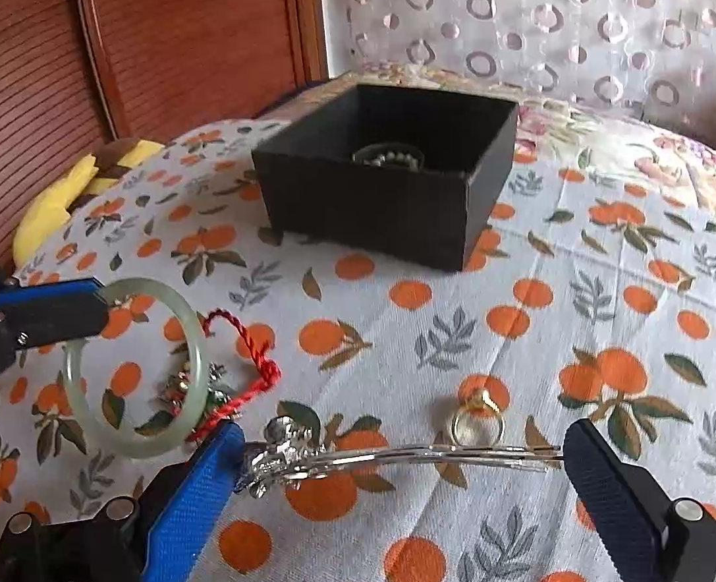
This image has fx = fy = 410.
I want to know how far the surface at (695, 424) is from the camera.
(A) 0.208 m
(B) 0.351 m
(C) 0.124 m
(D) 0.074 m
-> C
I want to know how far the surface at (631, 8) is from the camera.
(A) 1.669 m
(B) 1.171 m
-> B
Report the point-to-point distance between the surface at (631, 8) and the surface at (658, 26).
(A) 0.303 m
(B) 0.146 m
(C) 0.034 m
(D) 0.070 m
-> B
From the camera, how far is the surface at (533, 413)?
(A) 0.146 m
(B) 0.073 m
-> A
